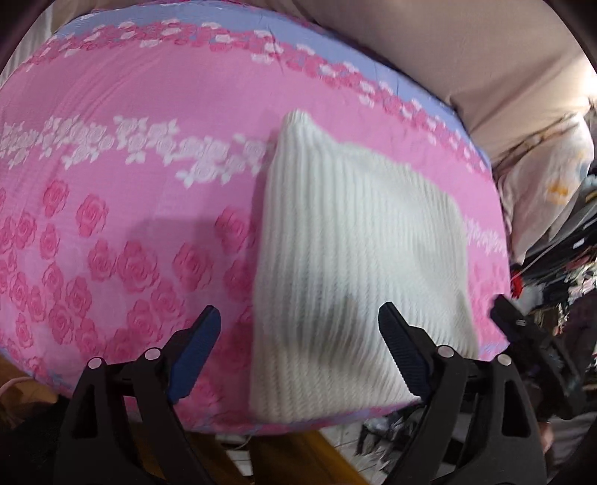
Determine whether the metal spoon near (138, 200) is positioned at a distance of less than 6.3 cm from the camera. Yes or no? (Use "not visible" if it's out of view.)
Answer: not visible
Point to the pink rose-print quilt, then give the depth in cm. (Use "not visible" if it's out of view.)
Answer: (149, 209), 14.6 cm
